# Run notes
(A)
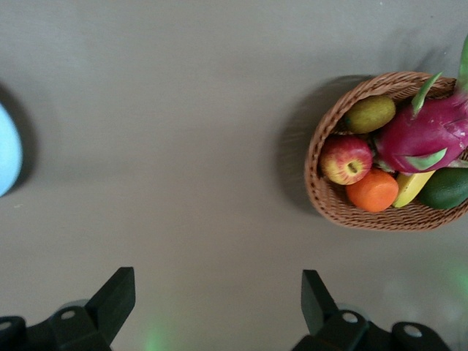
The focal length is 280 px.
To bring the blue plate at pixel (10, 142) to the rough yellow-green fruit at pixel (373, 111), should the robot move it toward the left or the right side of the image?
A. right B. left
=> A
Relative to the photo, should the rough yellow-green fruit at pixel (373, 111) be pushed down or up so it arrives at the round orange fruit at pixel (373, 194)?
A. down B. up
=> A
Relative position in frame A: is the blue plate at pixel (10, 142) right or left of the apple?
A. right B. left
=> B
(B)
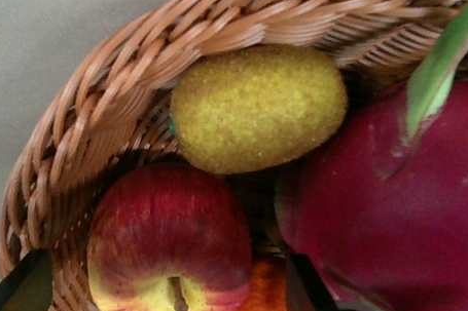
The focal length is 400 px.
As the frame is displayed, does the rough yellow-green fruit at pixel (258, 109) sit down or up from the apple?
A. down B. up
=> B
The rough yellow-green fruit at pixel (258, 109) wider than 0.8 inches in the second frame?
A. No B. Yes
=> B
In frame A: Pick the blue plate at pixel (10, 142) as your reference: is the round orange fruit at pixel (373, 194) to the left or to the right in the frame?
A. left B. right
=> B
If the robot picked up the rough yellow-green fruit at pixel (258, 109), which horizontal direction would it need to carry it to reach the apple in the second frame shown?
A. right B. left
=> B
